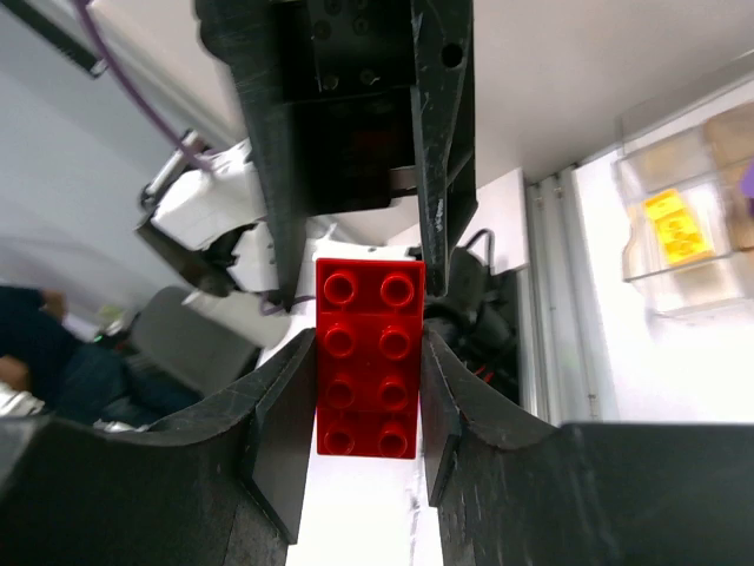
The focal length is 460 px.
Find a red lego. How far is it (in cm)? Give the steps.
Pixel: (370, 301)
Opposite edges: (363, 455), (371, 261)
Apparent size = sqrt((371 - 363)**2 + (455 - 261)**2) = 194 px
Physical size ~ 5.9 cm
Distance = focal length * physical size / apparent size = 460 * 5.9 / 194 = 14.0 cm
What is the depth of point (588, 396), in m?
0.423
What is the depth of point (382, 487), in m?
0.530
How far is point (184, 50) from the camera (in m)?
0.623
